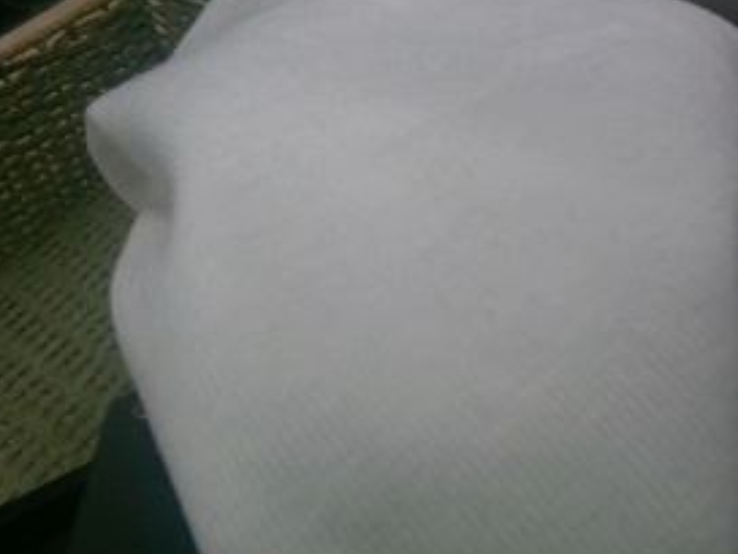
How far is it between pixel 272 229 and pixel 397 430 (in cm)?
2.5

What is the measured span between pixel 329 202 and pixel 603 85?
0.117 feet

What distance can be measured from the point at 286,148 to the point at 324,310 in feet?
0.07

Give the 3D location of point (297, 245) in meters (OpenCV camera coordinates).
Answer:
(-0.008, -0.003, 0.065)

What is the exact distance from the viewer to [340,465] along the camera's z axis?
60mm

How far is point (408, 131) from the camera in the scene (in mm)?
68

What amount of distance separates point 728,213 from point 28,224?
404mm

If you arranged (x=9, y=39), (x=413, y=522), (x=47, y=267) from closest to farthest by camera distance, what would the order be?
(x=413, y=522), (x=47, y=267), (x=9, y=39)

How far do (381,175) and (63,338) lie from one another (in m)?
0.33

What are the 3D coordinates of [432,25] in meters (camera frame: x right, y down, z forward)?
(0.009, -0.034, 0.079)

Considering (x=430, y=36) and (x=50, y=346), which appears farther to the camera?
(x=50, y=346)

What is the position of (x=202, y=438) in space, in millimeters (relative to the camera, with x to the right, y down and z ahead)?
(-18, 17, 63)

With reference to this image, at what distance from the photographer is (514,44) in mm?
76

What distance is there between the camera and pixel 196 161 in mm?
69

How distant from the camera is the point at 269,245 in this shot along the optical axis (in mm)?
65

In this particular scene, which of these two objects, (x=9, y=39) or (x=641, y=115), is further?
(x=9, y=39)

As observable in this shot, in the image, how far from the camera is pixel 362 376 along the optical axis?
2.38 inches

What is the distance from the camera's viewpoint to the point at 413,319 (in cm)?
6.1

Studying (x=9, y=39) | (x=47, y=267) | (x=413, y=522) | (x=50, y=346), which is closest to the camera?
(x=413, y=522)

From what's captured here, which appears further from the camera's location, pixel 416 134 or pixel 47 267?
pixel 47 267

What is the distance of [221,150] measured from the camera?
6.9cm

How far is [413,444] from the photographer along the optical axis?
0.06m
